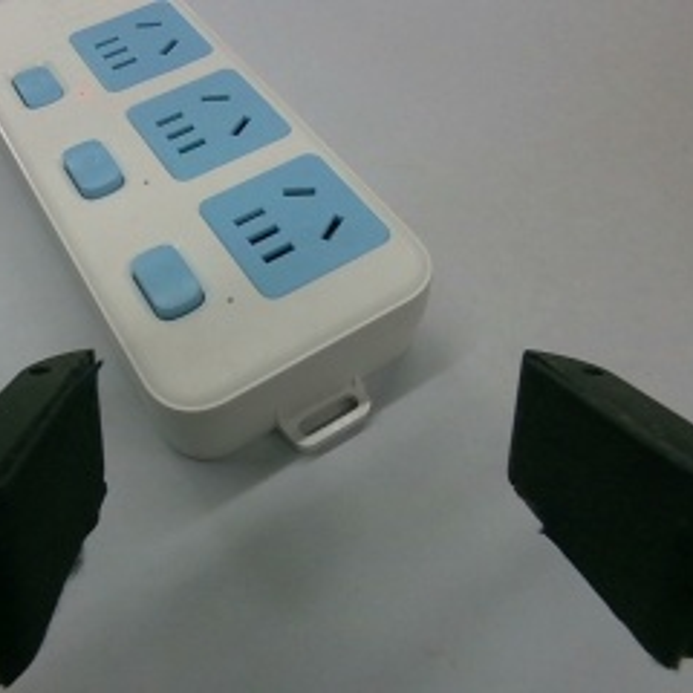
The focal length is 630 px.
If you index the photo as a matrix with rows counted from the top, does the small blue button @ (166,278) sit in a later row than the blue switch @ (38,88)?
yes
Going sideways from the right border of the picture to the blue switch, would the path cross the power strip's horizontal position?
yes
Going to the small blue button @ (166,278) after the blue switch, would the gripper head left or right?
right
